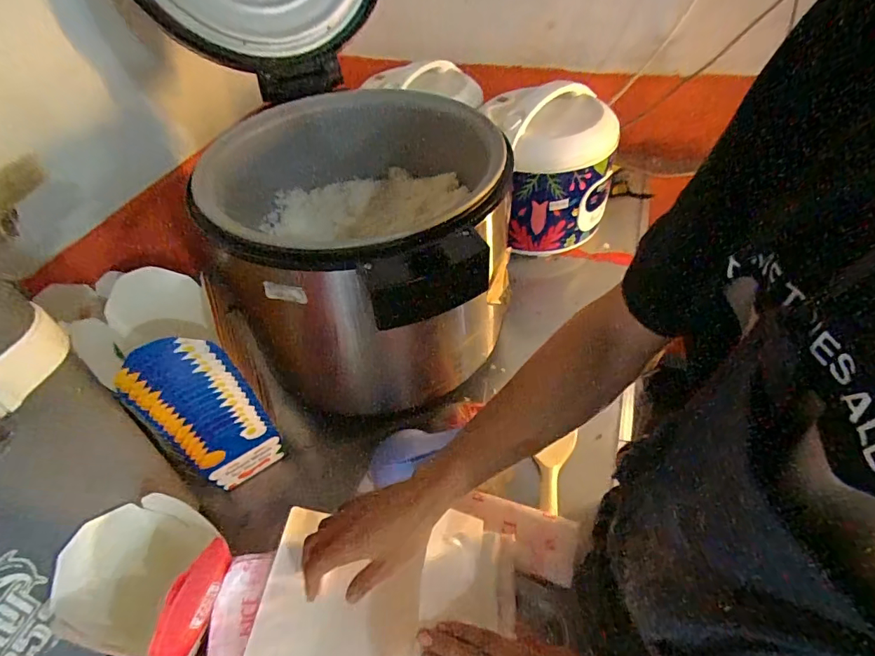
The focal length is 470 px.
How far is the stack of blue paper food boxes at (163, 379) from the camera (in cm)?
55.1
